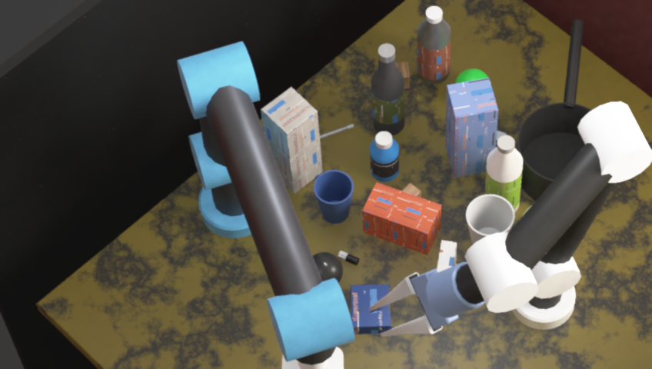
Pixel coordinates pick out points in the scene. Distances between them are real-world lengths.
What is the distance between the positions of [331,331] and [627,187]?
0.834m

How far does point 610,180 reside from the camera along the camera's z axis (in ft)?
9.415

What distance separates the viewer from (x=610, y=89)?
11.430 feet

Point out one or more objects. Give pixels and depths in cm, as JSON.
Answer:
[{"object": "box", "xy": [362, 310], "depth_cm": 323.4}]

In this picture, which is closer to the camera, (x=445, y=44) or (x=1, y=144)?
(x=1, y=144)

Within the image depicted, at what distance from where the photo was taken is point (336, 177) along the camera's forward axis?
3.328 metres

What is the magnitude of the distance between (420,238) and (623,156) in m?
0.553

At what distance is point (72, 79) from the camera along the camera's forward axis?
3213 mm

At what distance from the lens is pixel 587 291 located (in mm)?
3266

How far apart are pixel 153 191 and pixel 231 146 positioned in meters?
0.814

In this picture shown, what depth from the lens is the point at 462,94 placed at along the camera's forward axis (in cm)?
325.2

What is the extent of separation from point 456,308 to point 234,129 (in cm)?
44.6

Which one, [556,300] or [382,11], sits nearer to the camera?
[556,300]

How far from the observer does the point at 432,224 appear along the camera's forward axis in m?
3.265

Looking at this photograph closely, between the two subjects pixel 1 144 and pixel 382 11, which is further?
pixel 382 11

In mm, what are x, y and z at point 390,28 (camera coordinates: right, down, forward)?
(123, -300, 3580)

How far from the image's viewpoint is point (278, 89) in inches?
149.12

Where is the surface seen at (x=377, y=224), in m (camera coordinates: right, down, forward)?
(0.090, 0.071, 3.302)
